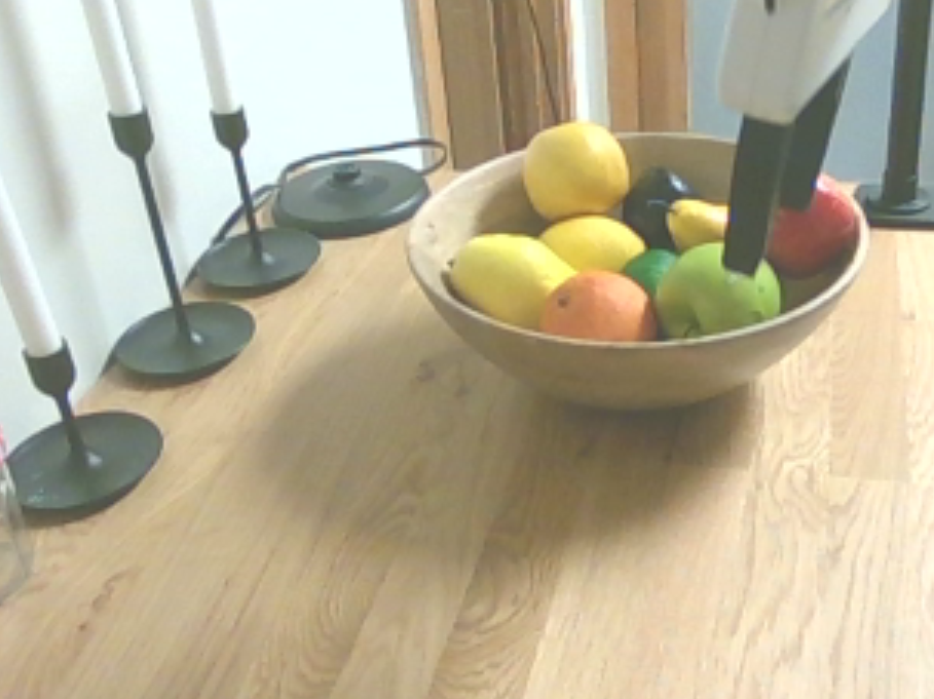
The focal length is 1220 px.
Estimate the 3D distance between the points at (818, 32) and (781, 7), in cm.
3.0
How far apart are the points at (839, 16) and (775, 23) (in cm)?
6.6
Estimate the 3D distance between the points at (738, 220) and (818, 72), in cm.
8.8
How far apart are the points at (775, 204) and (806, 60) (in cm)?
9.2
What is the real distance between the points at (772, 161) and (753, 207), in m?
0.029
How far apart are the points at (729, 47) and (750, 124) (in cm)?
6.1
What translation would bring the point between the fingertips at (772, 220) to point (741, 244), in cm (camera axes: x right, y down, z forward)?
-2.3, 1.5, -4.0
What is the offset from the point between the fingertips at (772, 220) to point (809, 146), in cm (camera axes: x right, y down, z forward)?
2.3, -4.1, 1.6
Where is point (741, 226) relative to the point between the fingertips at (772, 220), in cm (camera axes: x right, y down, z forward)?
-2.4, 0.6, -4.7
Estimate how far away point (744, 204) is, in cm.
59.5
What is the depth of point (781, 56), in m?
0.507
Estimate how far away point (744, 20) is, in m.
0.509
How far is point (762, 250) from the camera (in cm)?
60.5
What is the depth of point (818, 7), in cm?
50.5
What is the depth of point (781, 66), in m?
0.508
